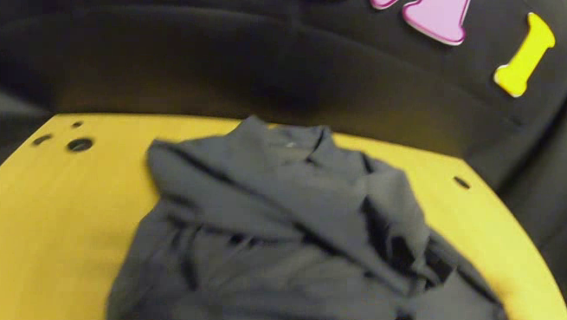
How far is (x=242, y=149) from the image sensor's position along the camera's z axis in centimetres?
44.3

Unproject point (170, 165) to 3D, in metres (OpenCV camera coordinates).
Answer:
(-0.142, 0.004, 0.329)

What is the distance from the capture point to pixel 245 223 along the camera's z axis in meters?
0.27

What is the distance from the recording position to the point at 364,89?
0.53m

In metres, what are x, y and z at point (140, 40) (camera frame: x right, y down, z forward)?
(-0.224, -0.239, 0.381)

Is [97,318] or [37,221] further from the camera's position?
[37,221]

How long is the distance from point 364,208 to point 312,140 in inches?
8.71

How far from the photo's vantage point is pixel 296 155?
0.47 meters

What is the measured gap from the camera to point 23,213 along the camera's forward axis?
0.23 metres

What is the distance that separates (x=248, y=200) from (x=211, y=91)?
305 millimetres

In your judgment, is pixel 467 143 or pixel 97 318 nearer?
pixel 97 318

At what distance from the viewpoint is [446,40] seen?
17.02 inches

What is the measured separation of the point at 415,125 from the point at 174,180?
0.57 m

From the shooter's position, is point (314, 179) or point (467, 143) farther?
point (467, 143)

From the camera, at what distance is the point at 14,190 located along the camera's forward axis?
258 millimetres

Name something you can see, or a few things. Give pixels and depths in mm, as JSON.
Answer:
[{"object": "grey garment", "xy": [259, 262], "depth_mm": 255}]

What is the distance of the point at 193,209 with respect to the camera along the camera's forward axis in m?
0.26

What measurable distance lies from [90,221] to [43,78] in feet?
1.26
